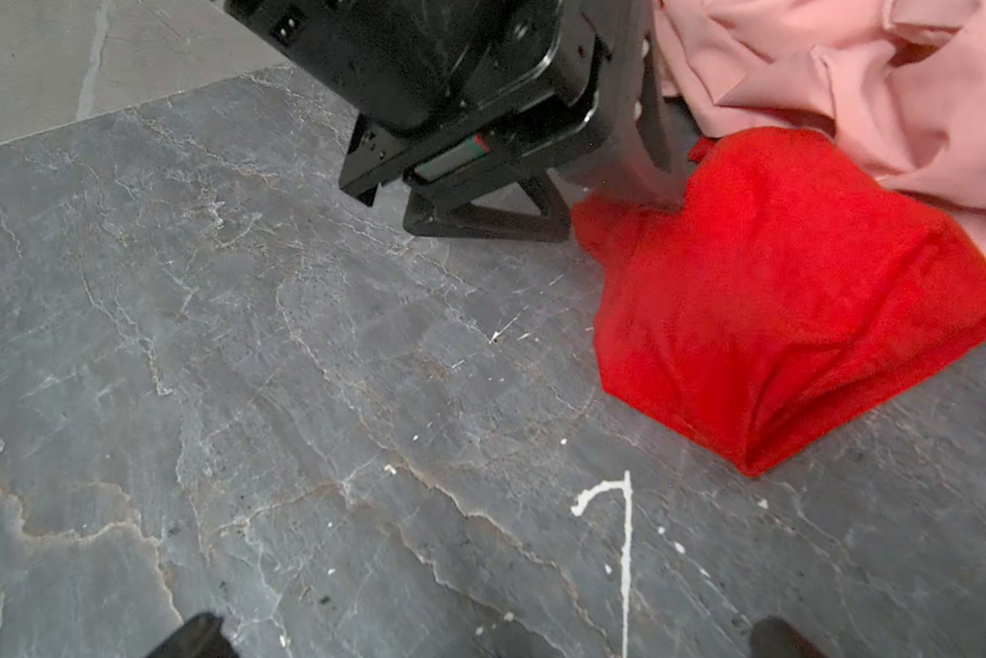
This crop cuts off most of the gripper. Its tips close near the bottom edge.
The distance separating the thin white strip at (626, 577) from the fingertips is 9.1 cm.
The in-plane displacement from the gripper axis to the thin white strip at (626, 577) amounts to 4.6 cm right and 5.4 cm down.
